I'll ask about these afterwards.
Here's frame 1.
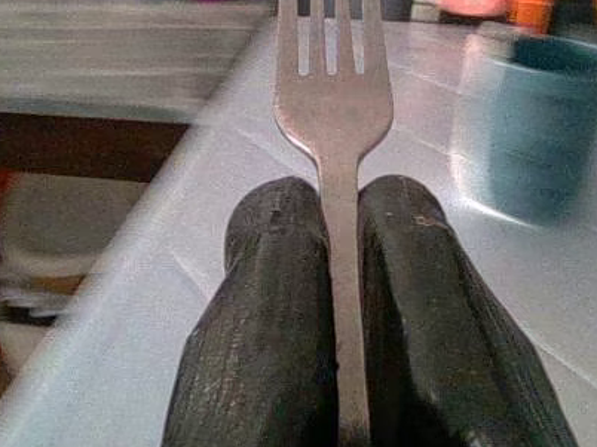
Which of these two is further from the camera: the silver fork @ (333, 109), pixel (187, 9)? Pixel (187, 9).
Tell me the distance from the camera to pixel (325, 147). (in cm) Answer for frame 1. 11.2 cm.
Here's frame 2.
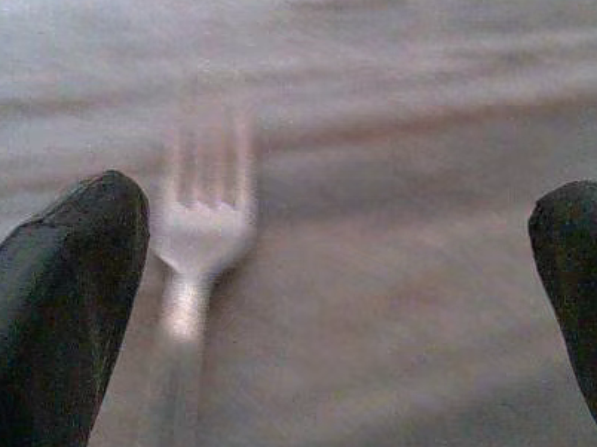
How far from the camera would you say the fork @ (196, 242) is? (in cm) 14.4 cm.
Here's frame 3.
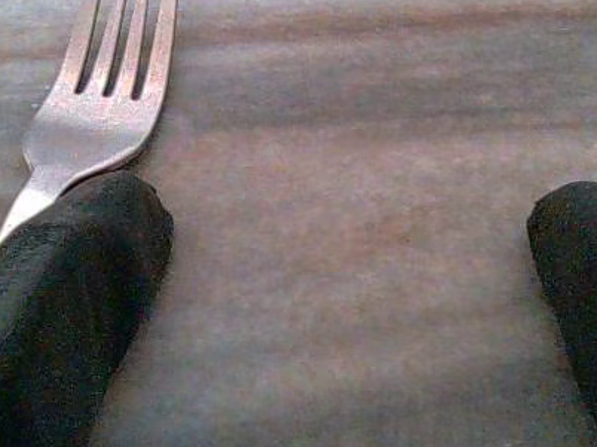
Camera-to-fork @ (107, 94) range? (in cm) 11.4 cm.
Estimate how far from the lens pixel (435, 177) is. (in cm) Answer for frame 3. 10.8 cm.
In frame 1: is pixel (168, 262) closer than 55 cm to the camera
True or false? True.
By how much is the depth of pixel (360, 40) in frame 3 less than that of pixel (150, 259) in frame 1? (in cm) 17.5 cm.
